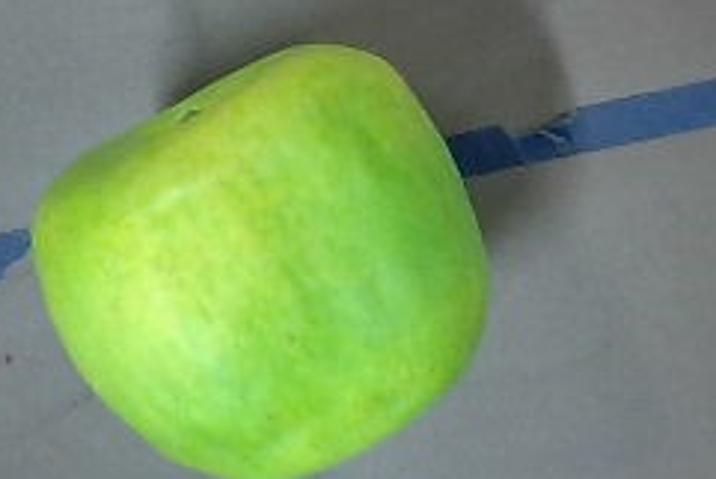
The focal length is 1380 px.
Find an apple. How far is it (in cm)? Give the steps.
Location: (259, 263)
Edge pixels: (86, 380), (457, 173)
Size in pixels = √((457 − 86)² + (380 − 173)²) = 425 px
Real size ≈ 7.5 cm
Depth = focal length × real size / size in pixels = 1380 × 7.5 / 425 = 24.4 cm
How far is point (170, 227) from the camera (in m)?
0.23
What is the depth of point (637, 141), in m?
0.29
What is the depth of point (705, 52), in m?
0.28
